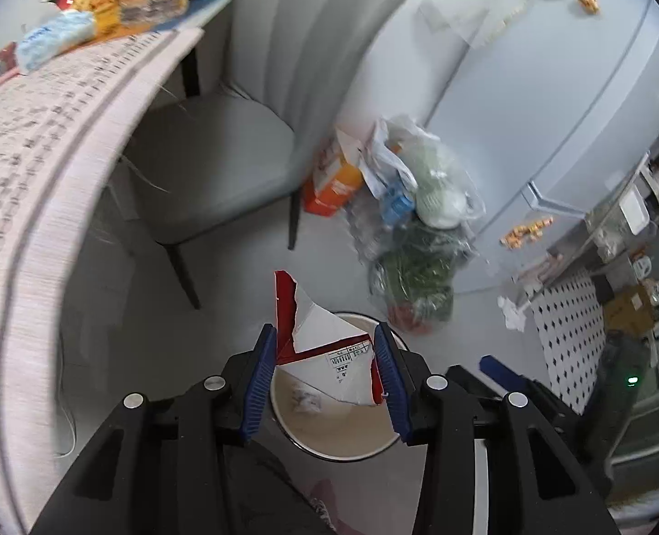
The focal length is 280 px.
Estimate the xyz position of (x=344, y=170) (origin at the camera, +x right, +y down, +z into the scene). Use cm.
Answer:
(5.0, -31.3, 87.0)

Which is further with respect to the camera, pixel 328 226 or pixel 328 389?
pixel 328 226

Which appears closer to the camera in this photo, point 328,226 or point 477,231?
point 477,231

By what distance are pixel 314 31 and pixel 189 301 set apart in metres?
0.816

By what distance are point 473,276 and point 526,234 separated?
0.890ft

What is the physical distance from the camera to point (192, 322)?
30.36 inches

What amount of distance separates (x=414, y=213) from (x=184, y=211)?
61.5 centimetres

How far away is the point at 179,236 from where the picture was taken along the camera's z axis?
0.458 metres

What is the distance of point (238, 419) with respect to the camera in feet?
0.215

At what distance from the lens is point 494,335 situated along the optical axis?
103.0 centimetres

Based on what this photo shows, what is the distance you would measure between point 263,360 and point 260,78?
75.7 cm

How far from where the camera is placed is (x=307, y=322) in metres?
0.137

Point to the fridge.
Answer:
[553, 96]

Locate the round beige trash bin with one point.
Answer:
(324,443)

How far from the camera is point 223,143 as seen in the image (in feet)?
1.776

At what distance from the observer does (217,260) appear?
87.4 cm

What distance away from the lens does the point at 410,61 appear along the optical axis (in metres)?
0.710

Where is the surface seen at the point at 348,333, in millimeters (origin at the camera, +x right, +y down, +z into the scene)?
(9, 32, 136)

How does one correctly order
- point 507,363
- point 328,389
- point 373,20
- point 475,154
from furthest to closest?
point 507,363 → point 475,154 → point 373,20 → point 328,389
